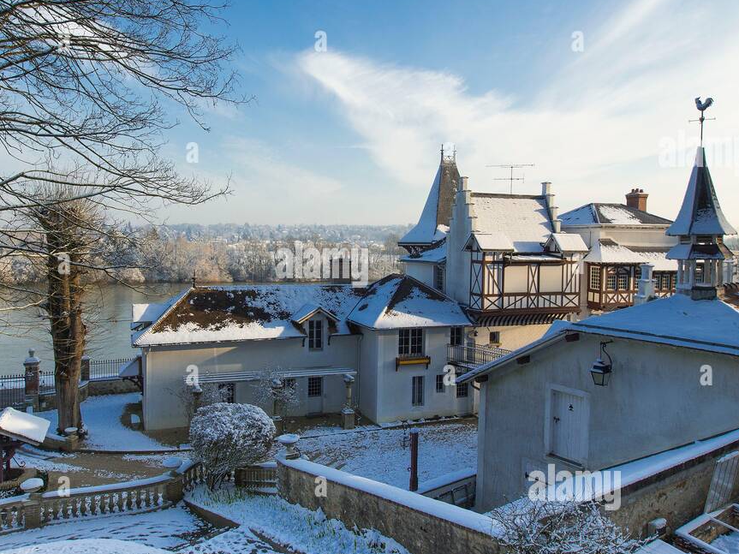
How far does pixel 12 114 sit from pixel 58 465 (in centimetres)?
1357

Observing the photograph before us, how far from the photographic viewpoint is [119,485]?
39.5 ft

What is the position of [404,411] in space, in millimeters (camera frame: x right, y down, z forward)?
(1416, 5639, 23220)

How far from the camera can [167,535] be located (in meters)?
10.6

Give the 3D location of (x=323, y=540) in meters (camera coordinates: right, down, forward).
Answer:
(-0.80, 4.50, 9.26)

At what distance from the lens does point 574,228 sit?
100 feet

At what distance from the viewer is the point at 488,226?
88.5ft

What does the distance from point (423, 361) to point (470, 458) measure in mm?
5464

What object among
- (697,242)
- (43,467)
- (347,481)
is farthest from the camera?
(43,467)

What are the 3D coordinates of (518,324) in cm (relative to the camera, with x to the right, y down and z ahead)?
(671, 220, 2601)

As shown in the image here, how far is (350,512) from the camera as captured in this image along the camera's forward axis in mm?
9374

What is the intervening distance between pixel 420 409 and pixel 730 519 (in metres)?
16.1

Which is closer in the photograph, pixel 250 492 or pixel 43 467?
pixel 250 492

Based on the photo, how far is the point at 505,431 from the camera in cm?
1344

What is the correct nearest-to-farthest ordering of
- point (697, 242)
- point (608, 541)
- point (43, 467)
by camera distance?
1. point (608, 541)
2. point (697, 242)
3. point (43, 467)

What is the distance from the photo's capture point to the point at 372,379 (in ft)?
75.9

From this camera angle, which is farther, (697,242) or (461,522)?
(697,242)

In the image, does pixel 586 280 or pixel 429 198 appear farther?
pixel 429 198

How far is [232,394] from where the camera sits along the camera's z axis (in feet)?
71.3

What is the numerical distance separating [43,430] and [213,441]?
15.8 feet

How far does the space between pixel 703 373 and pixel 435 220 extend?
2566 centimetres

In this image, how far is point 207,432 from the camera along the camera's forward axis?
40.8 feet

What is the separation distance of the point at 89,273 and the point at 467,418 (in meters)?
16.5
